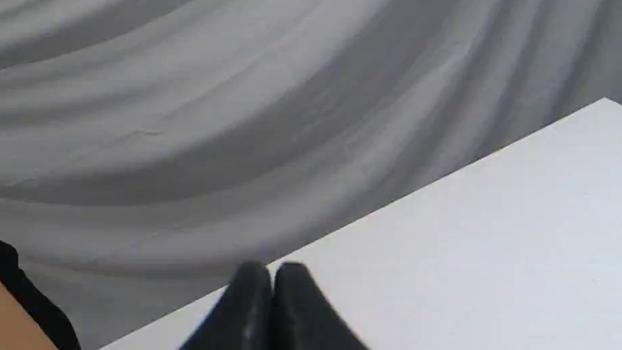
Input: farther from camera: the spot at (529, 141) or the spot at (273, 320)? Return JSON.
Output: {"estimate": "spot at (529, 141)"}
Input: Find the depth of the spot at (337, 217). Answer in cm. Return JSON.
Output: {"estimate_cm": 136.1}
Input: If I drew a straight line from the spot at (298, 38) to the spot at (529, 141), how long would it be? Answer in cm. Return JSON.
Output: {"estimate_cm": 62.0}
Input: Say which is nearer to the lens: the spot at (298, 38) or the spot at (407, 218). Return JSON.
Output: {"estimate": "spot at (407, 218)"}
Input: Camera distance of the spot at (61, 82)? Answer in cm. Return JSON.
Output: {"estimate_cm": 125.9}
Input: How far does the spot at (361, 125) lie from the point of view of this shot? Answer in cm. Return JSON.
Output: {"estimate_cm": 127.1}
